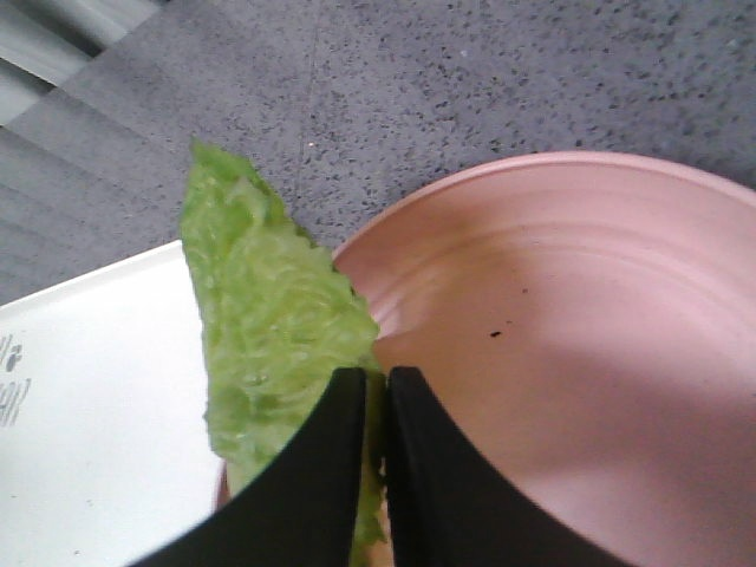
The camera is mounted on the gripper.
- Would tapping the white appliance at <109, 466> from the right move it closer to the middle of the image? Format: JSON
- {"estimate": "no"}
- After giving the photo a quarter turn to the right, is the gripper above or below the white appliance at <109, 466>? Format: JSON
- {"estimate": "below"}
